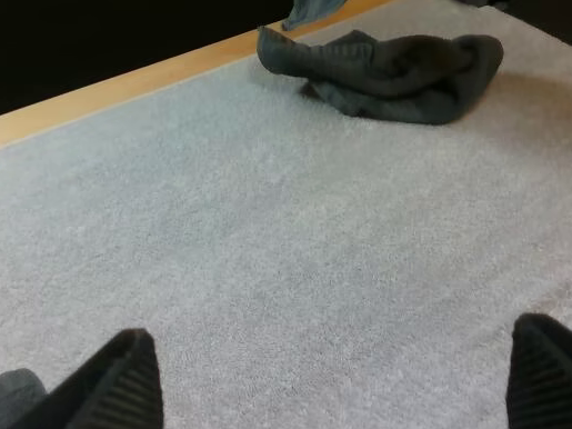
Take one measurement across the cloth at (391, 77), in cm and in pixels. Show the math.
True size ≈ 21.3 cm
Edge pixels: (281, 73), (489, 81)
Size in pixels = sqrt((489 - 281)^2 + (81 - 73)^2) = 208 px
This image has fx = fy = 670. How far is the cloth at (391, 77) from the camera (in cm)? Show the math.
Distance from the camera = focal length * true size / size in pixels = 670 * 21.3 / 208 = 68.6 cm
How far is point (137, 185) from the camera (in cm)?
63.3
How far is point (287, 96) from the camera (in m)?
0.735
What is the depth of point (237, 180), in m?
0.634
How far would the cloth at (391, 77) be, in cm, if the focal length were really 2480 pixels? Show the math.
Distance from the camera = focal length * true size / size in pixels = 2480 * 21.3 / 208 = 254.0 cm
